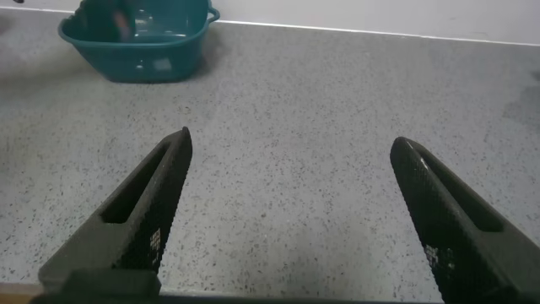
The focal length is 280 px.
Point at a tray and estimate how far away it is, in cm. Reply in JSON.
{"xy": [138, 51], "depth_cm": 36.7}
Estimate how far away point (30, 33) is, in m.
0.546
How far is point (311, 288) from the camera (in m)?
0.235
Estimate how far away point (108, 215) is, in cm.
7.7
